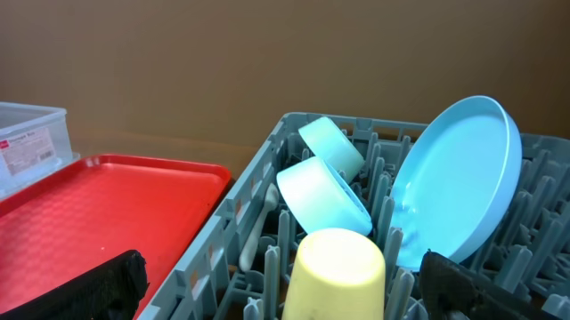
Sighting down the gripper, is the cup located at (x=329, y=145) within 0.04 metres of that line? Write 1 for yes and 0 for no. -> 0
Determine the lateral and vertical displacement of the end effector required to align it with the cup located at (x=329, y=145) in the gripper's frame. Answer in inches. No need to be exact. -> 3 right / 3 down
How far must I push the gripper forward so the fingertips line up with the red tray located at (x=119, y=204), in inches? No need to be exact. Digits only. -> 12
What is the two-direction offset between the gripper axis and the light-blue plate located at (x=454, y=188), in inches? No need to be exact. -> 7 right / 3 down
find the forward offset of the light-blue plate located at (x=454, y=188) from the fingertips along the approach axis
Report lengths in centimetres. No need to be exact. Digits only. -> 19
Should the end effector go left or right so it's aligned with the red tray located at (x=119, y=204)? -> left
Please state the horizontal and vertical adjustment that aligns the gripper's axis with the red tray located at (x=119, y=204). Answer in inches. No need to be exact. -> 10 left / 7 down
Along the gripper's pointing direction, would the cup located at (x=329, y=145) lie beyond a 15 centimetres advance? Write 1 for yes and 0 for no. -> 1
